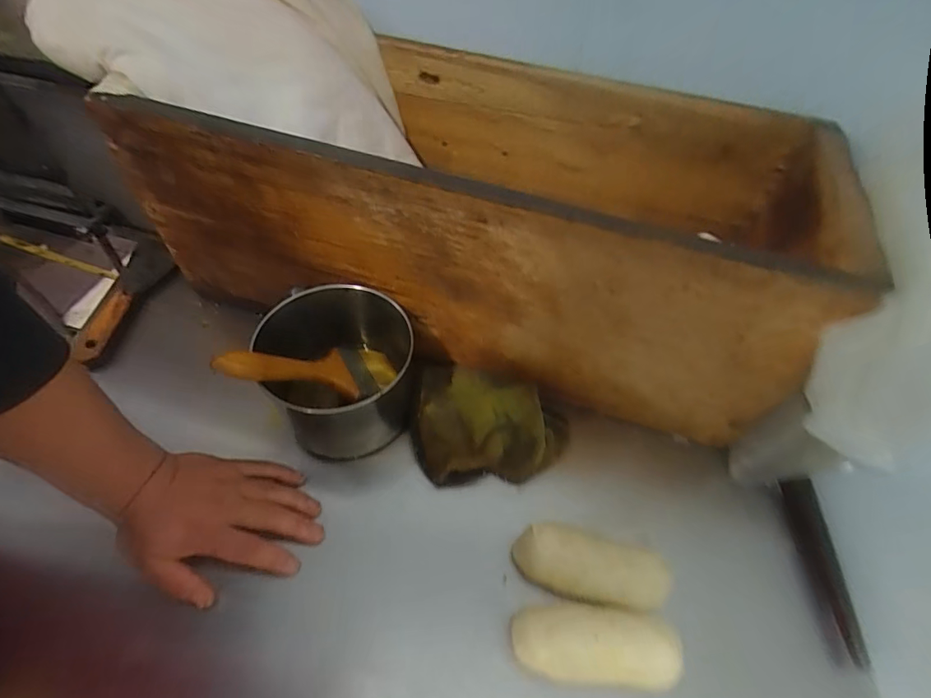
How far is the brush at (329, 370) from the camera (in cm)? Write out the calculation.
Edges: (211, 366), (397, 372)
Real size across the line of sight ≈ 17.6 cm
Size in pixels = √((397 − 211)² + (372 − 366)²) = 186 px
Focal length ≈ 460 px
Depth = focal length × real size ÷ size in pixels = 460 × 17.6 ÷ 186 = 43.5 cm
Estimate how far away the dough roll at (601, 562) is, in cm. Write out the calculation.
Edges: (513, 544), (670, 592)
Real size across the line of sight ≈ 14.0 cm
Size in pixels = √((670 − 513)² + (592 − 544)²) = 164 px
Depth = focal length × real size ÷ size in pixels = 460 × 14.0 ÷ 164 = 39.3 cm
